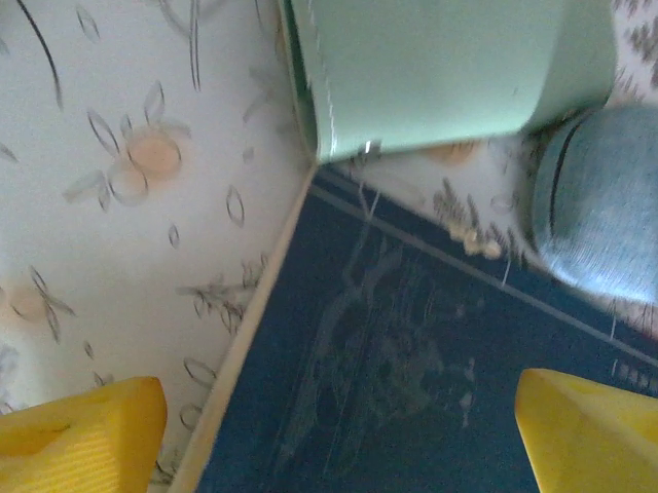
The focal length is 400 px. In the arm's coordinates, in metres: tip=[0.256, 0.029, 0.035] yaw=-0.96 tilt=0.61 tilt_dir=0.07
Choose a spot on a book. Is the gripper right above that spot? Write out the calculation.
Book: at (411, 359)
Where the gripper would land: (327, 382)
Gap right in the image ≈ 0.024 m
Gap up in the image ≈ 0.005 m
Image right, in the arm's axes = (cos(yaw), sin(yaw)) = (cos(-0.96), sin(-0.96)) = (0.574, -0.819)
Image up, in the arm's axes = (-sin(yaw), cos(yaw)) = (0.819, 0.574)
Move = gap right · image right + gap up · image up = 0.024 · (0.574, -0.819) + 0.005 · (0.819, 0.574) = (0.018, -0.017) m
New position = tip + move = (0.256, 0.029) + (0.018, -0.017) = (0.274, 0.012) m
Length of the move = √(0.018² + (-0.017)²) = 0.025 m
Lined up (within 0.02 m)? 0.025 ≥ 0.02, so no
